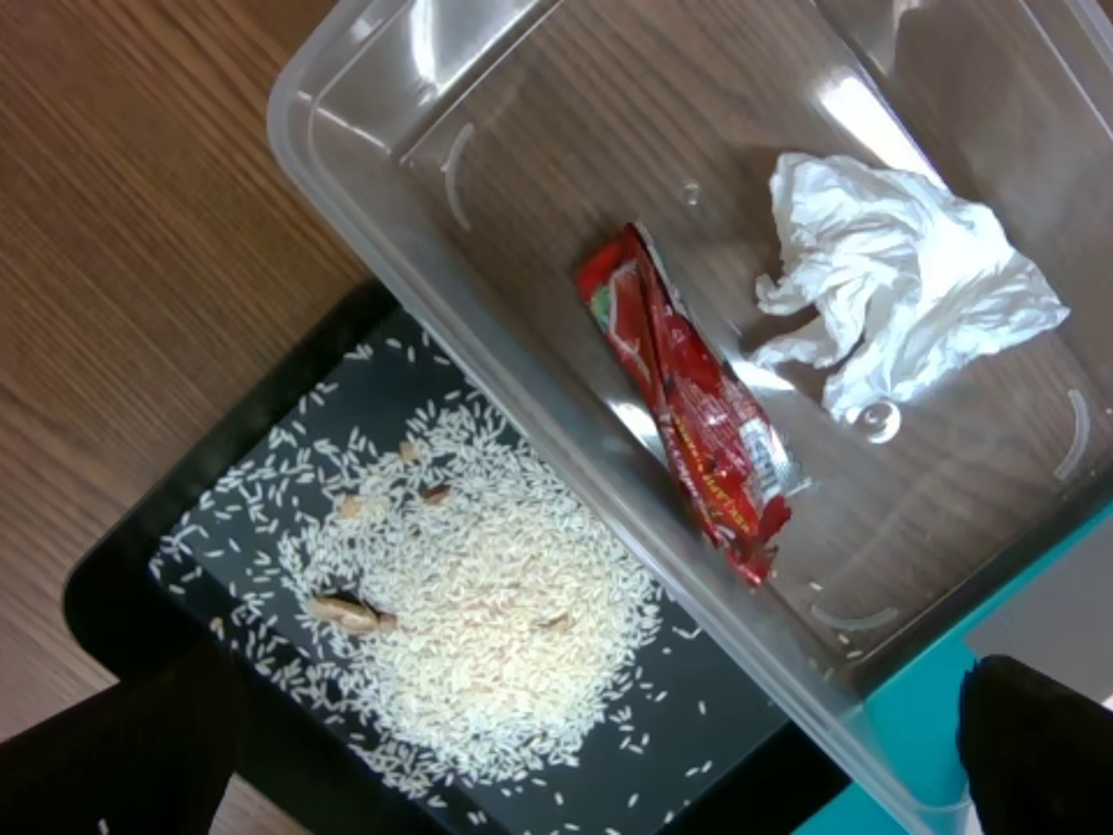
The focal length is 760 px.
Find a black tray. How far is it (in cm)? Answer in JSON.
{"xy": [131, 625], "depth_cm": 29.3}
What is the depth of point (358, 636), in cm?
31.5
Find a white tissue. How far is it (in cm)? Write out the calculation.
Pixel: (930, 298)
Opposite edges: (762, 278), (1063, 318)
Size in pixels = √((1063 - 762)² + (318 - 278)²) = 304 px
Actual size ≈ 10.9 cm
Depth = focal length · actual size / size in pixels = 760 · 10.9 / 304 = 27.2 cm
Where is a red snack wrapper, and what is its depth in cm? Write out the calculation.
Pixel: (729, 460)
Opposite edges: (605, 246), (771, 536)
Size in pixels = √((771 - 605)² + (536 - 246)²) = 334 px
Actual size ≈ 12.9 cm
Depth = focal length · actual size / size in pixels = 760 · 12.9 / 334 = 29.4 cm
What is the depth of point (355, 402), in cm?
29.6
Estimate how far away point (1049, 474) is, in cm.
32.3
